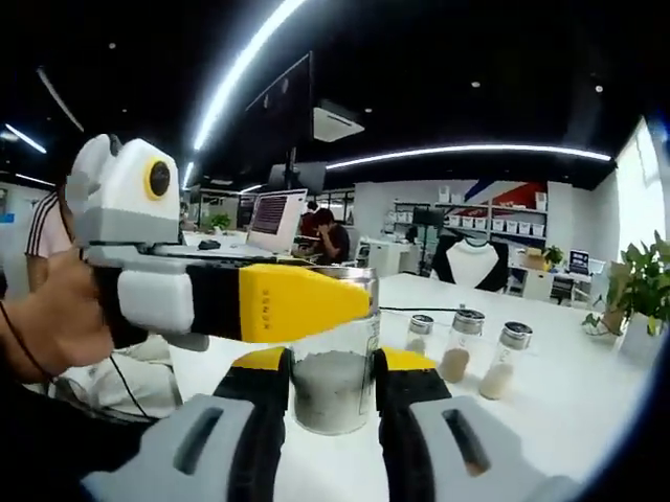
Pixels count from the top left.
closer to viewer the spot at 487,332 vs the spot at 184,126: The spot at 487,332.
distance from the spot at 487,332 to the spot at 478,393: 0.283 meters.
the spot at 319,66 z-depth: 1.739 meters.
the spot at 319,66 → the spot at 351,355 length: 2.598 meters.
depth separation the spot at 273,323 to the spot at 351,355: 0.022 meters.
